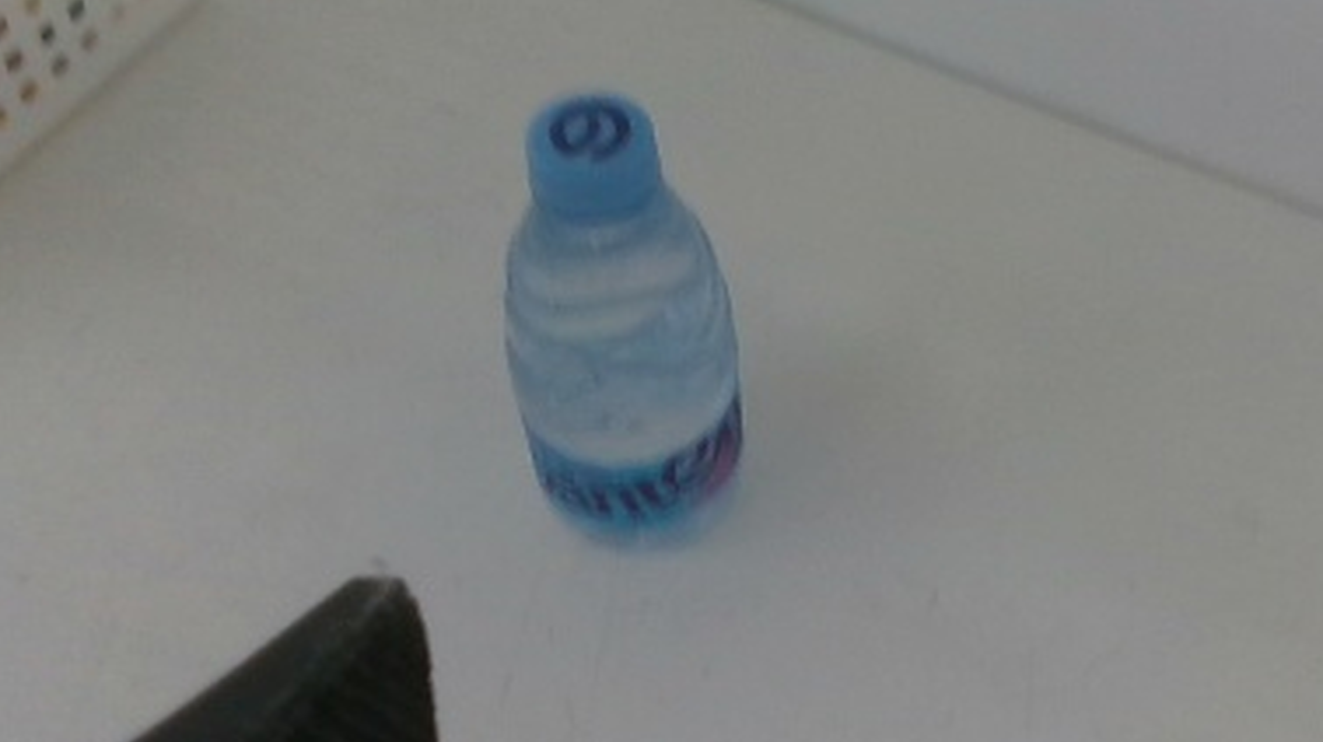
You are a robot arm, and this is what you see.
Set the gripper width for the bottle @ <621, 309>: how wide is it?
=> 6.0 cm
